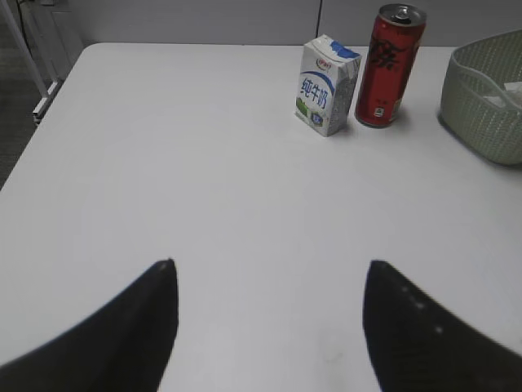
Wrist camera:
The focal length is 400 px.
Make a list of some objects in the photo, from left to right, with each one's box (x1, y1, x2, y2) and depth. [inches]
- white milk carton: [295, 35, 361, 136], 17.6 in
- red beverage can: [356, 4, 427, 127], 16.8 in
- gray-green plastic basket: [440, 30, 522, 165], 18.2 in

